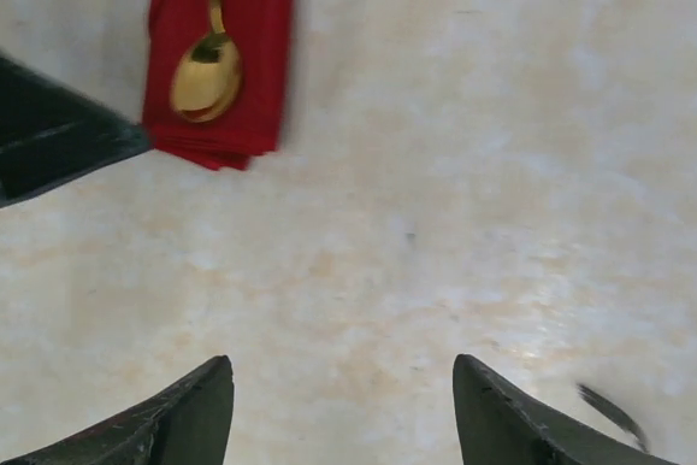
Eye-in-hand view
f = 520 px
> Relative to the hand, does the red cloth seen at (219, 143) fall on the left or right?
For the red cloth seen at (219, 143), it's left.
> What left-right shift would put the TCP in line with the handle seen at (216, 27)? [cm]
For the handle seen at (216, 27): 7.7 centimeters left.
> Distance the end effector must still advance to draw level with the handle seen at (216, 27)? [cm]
I'd say 23.1 centimeters.
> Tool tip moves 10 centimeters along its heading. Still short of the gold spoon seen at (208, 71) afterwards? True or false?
true
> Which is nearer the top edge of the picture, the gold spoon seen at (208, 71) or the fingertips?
The gold spoon seen at (208, 71) is nearer the top of the picture than the fingertips.
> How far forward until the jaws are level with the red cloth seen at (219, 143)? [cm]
Still 18.3 centimeters.
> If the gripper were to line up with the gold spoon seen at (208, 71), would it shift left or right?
Left.
